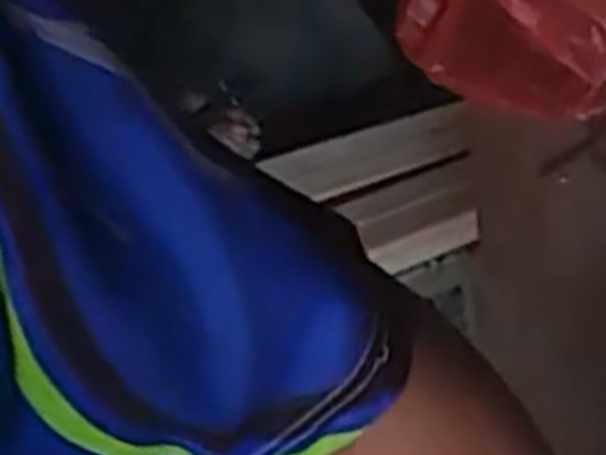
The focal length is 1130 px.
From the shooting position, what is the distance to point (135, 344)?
0.996 feet

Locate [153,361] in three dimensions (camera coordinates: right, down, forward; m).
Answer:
(-0.037, 0.035, 0.310)

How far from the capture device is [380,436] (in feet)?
1.22

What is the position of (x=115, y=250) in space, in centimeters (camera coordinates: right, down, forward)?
(-4.5, 0.5, 29.6)

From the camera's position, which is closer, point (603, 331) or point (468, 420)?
point (468, 420)

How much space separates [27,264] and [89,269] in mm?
16

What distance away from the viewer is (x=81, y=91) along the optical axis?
285 mm

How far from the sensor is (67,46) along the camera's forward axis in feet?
0.92

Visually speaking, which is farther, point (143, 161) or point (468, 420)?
point (468, 420)

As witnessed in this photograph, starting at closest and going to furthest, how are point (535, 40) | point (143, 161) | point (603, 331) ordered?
point (143, 161), point (603, 331), point (535, 40)

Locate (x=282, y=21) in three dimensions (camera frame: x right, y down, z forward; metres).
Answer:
(-0.030, -0.325, 1.794)

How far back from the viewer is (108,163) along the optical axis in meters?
0.29

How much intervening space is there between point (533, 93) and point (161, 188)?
0.68 m

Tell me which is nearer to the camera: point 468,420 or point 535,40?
point 468,420

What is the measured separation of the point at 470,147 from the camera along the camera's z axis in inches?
48.14

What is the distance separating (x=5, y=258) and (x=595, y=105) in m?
0.72

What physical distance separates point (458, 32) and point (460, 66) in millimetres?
30

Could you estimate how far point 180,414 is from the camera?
12.93 inches

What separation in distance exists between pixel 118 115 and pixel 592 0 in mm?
680

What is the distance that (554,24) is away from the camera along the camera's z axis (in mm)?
902

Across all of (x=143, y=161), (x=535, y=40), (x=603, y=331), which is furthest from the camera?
(x=535, y=40)

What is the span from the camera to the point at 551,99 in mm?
925

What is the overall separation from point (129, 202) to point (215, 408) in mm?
71
